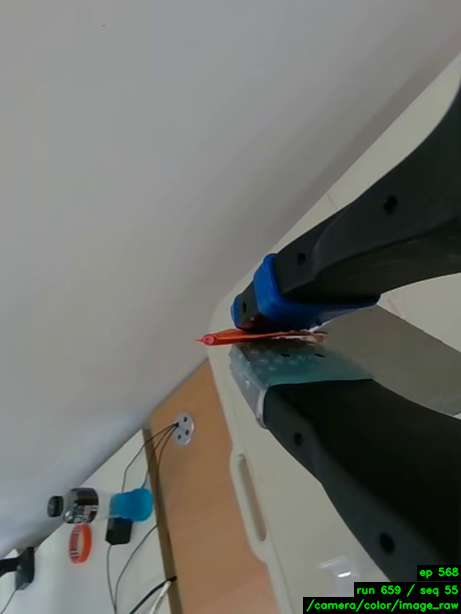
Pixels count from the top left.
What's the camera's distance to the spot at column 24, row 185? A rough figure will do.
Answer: ~0.59 m
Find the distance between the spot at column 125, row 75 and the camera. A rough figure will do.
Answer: ~0.53 m
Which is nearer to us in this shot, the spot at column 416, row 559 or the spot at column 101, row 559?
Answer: the spot at column 416, row 559
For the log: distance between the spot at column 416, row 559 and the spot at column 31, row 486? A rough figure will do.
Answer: ~1.36 m
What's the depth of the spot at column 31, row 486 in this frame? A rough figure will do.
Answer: ~1.22 m
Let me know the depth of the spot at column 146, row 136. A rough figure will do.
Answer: ~0.59 m
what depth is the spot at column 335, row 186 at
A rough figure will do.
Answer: ~0.57 m
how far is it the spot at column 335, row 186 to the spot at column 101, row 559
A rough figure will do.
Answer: ~1.03 m
